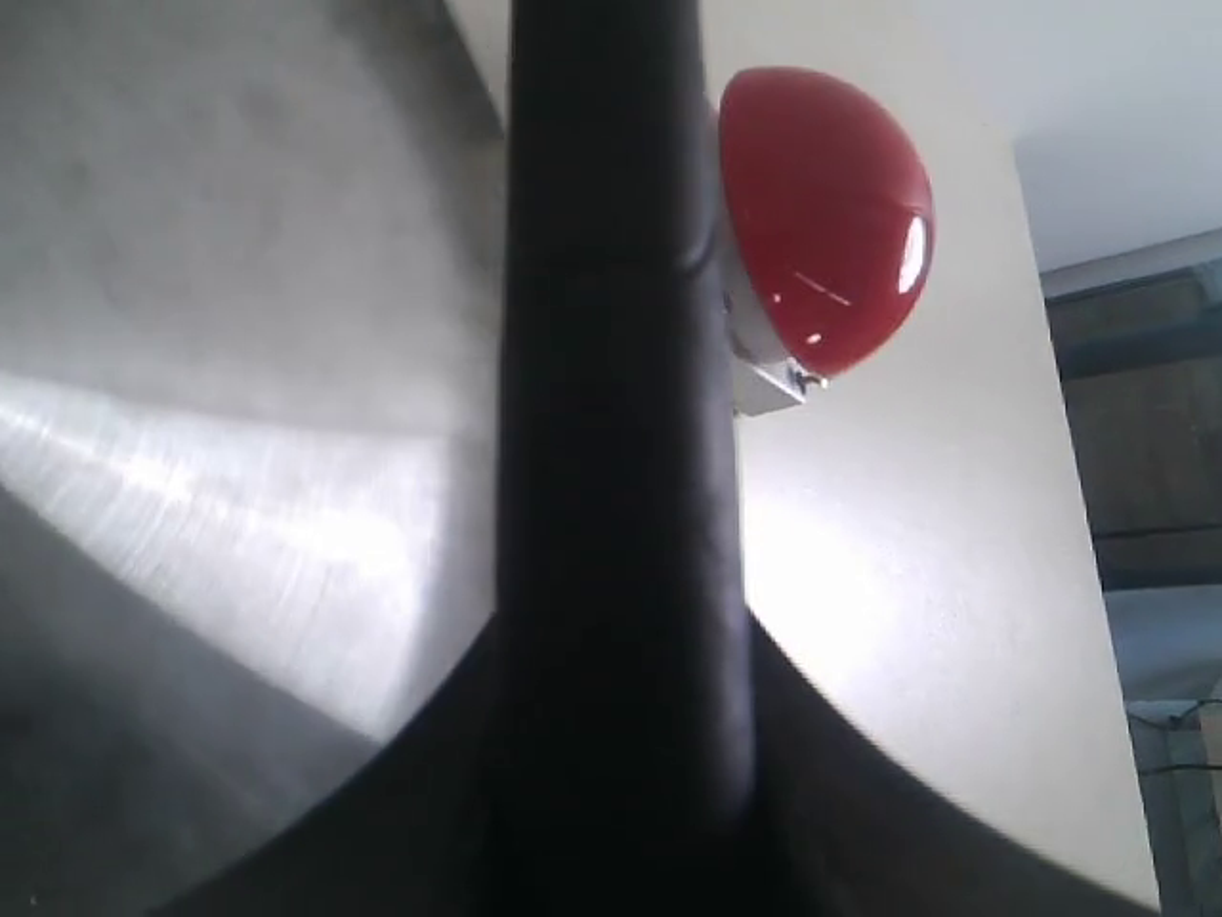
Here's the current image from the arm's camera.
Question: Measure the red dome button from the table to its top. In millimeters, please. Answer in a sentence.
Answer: It's 73 millimeters tall.

